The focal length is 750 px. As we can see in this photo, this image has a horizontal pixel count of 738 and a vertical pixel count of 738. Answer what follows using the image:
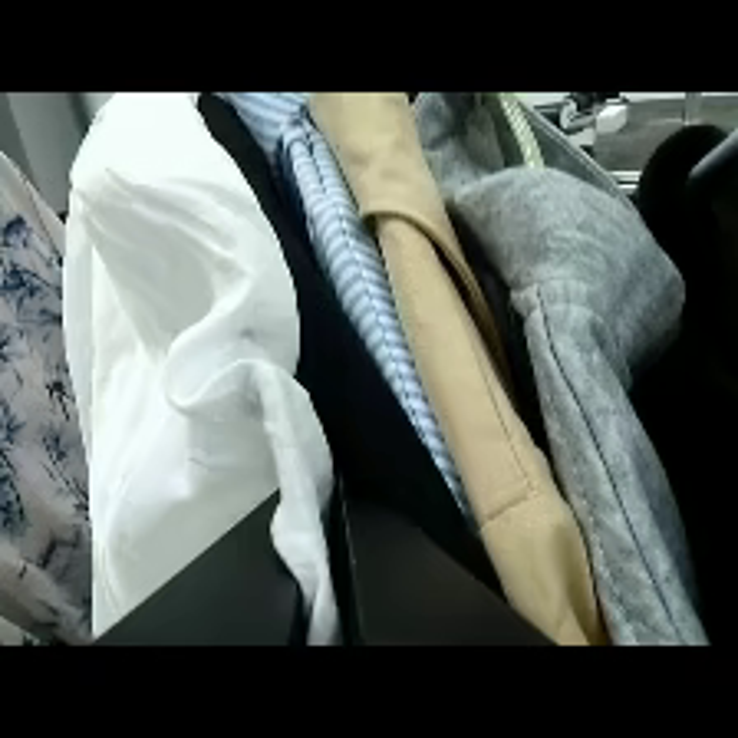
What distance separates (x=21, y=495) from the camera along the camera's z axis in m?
0.861

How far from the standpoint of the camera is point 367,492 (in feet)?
0.503

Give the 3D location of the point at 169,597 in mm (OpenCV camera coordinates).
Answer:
(-21, 27, 108)

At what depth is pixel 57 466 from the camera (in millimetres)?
932

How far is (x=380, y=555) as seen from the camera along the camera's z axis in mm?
129

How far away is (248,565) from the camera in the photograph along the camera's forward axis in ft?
0.394

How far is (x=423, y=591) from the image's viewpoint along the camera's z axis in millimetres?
115

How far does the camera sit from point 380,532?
138mm

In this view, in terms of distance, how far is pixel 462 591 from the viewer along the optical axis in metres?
0.115

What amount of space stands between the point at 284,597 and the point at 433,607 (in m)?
0.022

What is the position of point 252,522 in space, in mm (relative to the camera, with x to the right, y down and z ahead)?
(-12, 21, 138)

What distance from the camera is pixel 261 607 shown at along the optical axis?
10.9 cm

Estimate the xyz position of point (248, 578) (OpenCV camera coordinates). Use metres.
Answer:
(-0.011, 0.026, 0.116)
